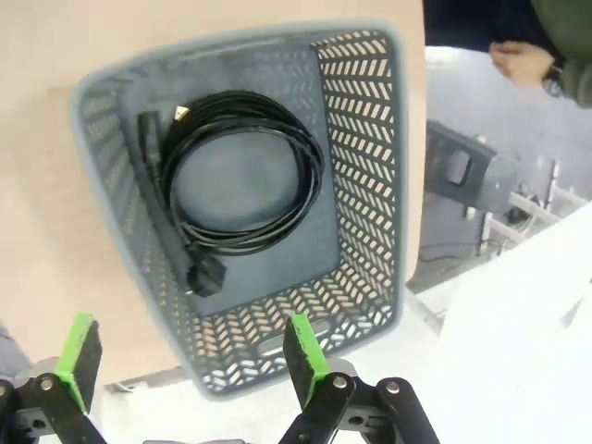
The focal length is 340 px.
**Determine the distance from the spot at (179, 91) to the spot at (42, 293). (in centimetres) Format: JSON**
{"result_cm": 34.6}

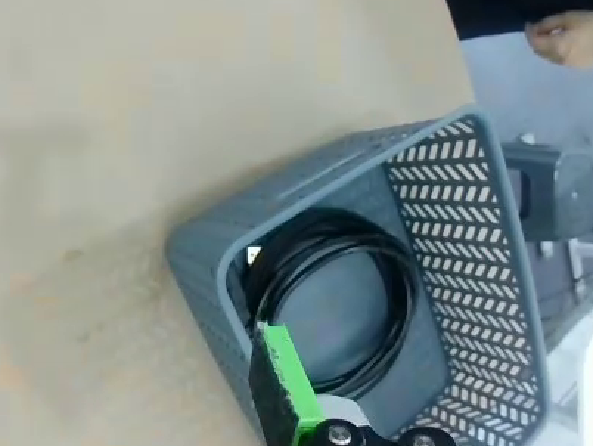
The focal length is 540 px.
**Determine the distance from the spot at (298, 138) to the spot at (376, 247). (in centimetres) Format: JSON**
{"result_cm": 10.1}

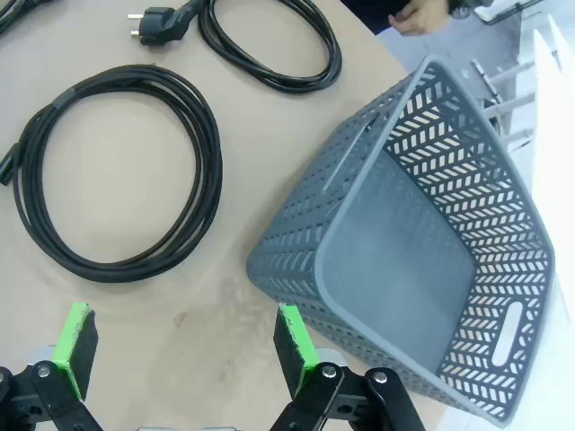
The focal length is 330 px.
**Determine the distance from the spot at (270, 356) to the spot at (154, 91). (in centimetres) Format: JSON**
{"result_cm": 25.0}

